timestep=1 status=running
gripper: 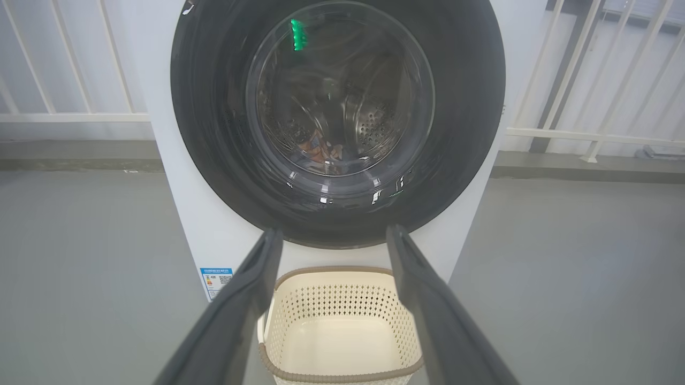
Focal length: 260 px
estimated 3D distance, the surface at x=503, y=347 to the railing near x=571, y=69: 141.2 cm
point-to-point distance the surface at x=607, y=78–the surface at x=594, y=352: 136.8 cm
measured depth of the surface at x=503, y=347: 55.0 cm
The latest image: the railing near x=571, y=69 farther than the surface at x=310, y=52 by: 85.3 cm
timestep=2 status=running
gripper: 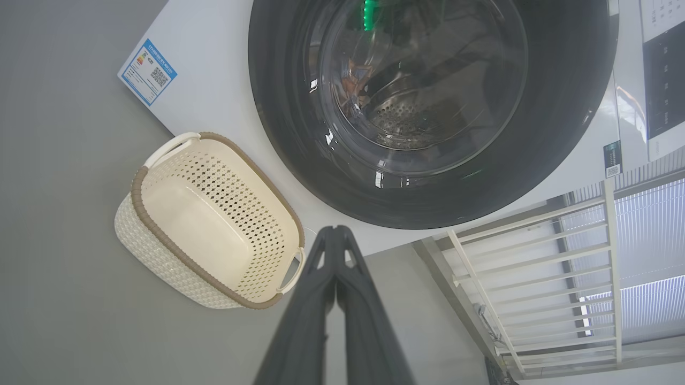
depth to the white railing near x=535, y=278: 157.3 cm
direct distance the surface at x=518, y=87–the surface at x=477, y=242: 147.8 cm
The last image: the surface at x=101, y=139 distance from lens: 41.9 cm
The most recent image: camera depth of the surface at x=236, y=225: 56.8 cm
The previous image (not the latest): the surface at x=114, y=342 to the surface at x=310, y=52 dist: 69.0 cm
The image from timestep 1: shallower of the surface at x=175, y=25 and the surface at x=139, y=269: the surface at x=175, y=25
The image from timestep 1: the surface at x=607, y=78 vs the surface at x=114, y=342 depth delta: 70.5 cm
